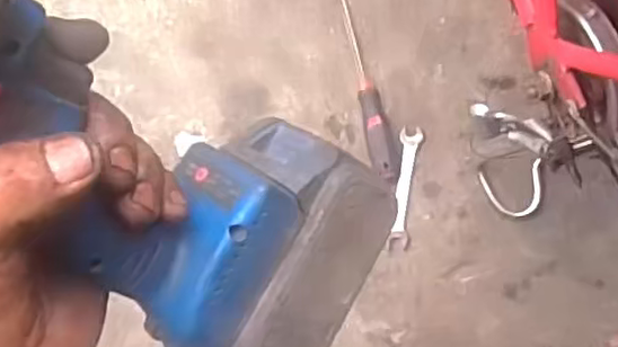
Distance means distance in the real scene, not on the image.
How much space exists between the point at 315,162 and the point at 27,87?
125 mm

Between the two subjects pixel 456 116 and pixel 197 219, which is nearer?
pixel 197 219

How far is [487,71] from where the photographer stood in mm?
846

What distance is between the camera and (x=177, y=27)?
2.919 ft

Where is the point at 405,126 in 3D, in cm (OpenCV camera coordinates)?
(11.6, -5.6, 85.2)

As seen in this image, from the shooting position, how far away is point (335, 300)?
33.3cm

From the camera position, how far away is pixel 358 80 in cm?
86.5

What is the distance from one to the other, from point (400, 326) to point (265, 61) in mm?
356

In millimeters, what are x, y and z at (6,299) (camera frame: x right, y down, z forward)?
(-94, 39, 236)

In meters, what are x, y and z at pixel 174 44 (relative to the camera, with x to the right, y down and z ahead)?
(-0.162, -0.158, 0.890)

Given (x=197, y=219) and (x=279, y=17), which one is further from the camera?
(x=279, y=17)

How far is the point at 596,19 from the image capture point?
505mm

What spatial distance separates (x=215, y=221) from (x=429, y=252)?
582mm

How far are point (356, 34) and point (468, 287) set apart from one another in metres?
0.329

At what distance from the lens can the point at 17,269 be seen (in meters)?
0.239

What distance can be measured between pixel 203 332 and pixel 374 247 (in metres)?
0.088

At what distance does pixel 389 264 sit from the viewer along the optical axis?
85.0 centimetres

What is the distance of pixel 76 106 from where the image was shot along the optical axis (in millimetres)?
250

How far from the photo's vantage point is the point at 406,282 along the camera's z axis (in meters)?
0.847

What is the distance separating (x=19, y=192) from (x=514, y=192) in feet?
2.283
